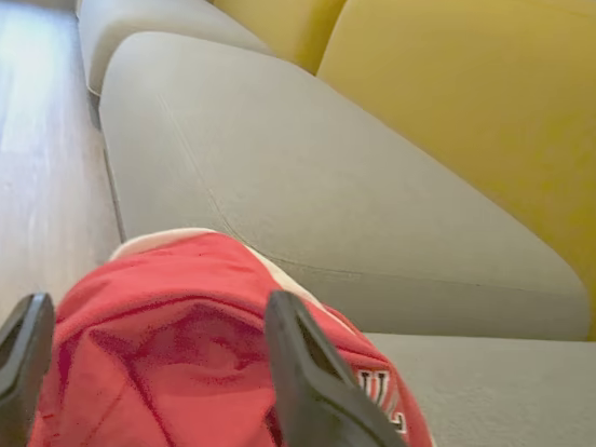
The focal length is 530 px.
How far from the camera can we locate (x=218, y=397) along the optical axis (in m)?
0.18

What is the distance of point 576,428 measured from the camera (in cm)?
44.5

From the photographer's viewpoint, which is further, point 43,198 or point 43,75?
point 43,75

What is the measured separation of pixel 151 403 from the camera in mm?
177

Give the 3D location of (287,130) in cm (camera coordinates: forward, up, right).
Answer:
(89.5, 15.1, -1.9)

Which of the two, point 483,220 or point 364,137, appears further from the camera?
point 364,137

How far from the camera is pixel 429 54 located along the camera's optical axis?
1223 mm

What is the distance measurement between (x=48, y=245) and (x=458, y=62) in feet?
2.88

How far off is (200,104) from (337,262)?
437 mm

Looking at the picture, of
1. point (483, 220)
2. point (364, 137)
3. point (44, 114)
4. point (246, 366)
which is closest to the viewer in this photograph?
point (246, 366)

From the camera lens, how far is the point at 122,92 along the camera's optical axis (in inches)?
45.77

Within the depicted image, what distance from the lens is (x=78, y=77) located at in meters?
1.96

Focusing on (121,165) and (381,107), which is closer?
(121,165)

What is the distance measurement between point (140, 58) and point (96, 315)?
1102 mm

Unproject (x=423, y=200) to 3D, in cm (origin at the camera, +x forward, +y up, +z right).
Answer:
(79.9, 3.1, 16.3)

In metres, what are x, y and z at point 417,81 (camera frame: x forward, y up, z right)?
(1.237, 0.301, 0.242)

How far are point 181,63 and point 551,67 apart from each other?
647 mm

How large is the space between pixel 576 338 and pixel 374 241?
1.055 feet

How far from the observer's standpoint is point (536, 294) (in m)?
0.74

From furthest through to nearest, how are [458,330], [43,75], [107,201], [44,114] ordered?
1. [43,75]
2. [44,114]
3. [107,201]
4. [458,330]

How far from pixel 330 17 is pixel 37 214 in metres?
1.07

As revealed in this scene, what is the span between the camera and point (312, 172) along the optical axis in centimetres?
75.5

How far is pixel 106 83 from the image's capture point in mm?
1379
